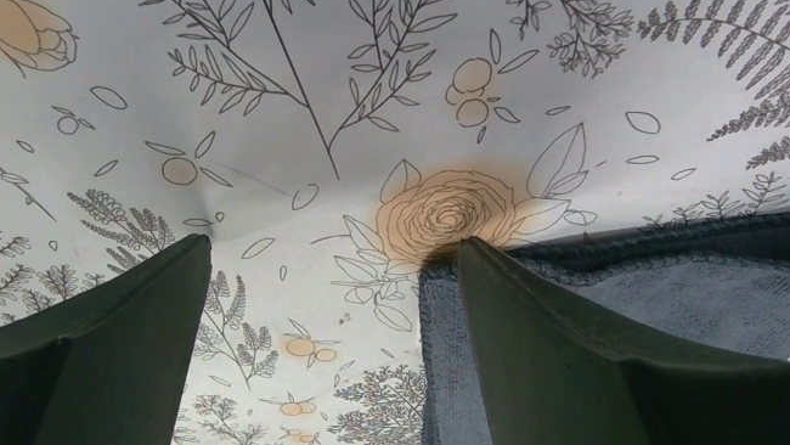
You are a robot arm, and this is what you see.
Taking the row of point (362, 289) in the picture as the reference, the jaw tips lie above it.
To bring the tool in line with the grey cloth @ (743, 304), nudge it right.
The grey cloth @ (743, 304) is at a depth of 17.5 centimeters.
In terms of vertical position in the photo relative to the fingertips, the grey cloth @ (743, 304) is further down.
